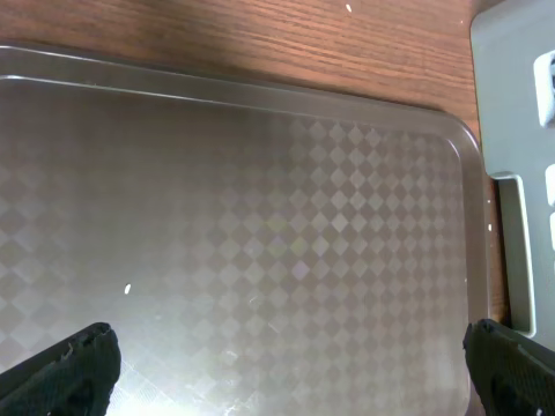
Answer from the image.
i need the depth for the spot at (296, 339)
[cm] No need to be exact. The range from the camera to the spot at (296, 339) is 27 cm.
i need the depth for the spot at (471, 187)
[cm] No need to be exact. The range from the camera to the spot at (471, 187) is 35 cm.
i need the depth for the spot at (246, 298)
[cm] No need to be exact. The range from the camera to the spot at (246, 298) is 26 cm.
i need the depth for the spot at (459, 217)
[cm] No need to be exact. The range from the camera to the spot at (459, 217) is 35 cm.
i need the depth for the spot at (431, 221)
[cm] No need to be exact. The range from the camera to the spot at (431, 221) is 33 cm.
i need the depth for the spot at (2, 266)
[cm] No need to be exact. The range from the camera to the spot at (2, 266) is 21 cm.
